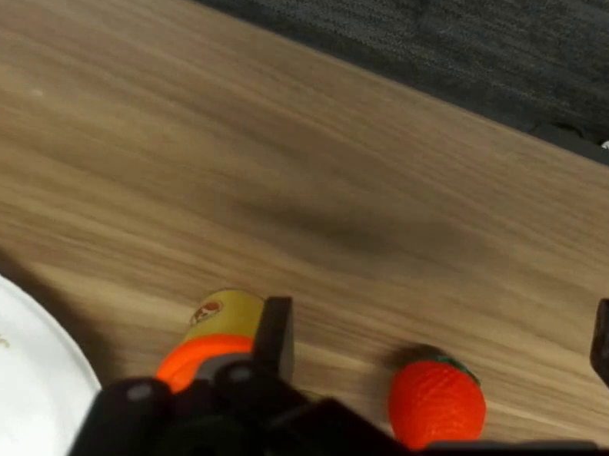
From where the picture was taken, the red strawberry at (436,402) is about 23.3 centimeters away.
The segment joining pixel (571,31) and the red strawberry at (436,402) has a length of 132.5 centimeters.
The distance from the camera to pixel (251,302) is 23.6 centimeters.
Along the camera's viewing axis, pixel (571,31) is 130.0 centimeters out.
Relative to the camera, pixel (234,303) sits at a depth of 23.0 centimeters.
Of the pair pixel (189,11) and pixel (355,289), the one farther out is pixel (355,289).
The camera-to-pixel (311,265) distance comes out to 24.9 centimeters.
